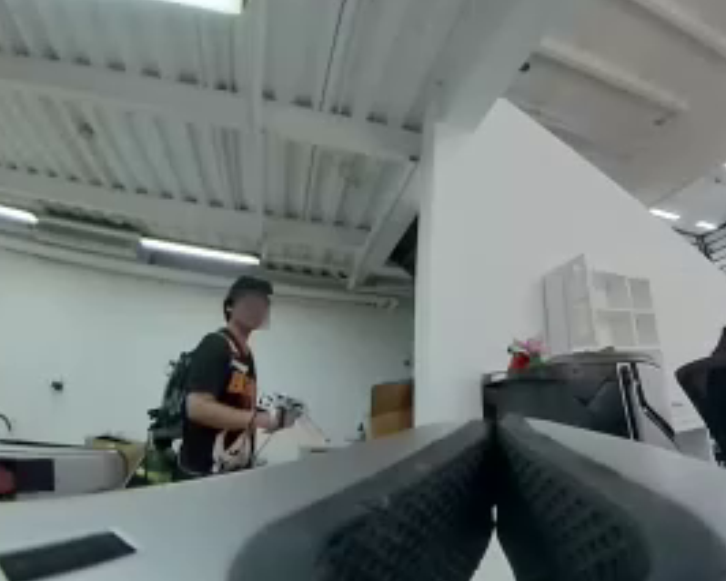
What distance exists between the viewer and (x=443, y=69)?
203.9 cm

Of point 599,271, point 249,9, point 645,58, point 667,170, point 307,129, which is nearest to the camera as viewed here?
point 249,9

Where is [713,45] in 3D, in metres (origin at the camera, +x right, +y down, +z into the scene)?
(5.593, -3.987, 4.373)

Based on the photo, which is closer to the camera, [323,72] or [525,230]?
[323,72]

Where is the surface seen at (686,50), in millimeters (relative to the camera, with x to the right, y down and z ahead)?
(5266, -3996, 4739)

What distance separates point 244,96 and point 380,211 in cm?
160.8

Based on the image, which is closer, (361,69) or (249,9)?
(249,9)

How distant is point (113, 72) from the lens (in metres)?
2.397

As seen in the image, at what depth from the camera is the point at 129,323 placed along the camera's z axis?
4872mm

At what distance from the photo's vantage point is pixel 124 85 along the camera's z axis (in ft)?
7.862

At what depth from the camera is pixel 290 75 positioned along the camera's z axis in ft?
7.560

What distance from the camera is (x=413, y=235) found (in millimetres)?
4049

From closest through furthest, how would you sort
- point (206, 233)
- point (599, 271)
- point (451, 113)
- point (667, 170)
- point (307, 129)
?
1. point (451, 113)
2. point (307, 129)
3. point (599, 271)
4. point (206, 233)
5. point (667, 170)

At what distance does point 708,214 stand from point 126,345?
962.4cm

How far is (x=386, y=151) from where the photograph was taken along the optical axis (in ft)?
8.511

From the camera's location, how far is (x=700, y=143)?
5568mm

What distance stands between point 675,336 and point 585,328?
1.558m

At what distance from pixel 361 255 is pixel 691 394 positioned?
343.4 cm

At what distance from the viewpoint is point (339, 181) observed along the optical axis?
3.401m

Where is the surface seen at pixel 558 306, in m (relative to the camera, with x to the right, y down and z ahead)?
(1.465, 0.163, 2.936)

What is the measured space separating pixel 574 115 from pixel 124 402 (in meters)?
8.076

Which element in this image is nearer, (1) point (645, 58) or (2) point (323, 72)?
(2) point (323, 72)

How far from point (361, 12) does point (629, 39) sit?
19.344ft
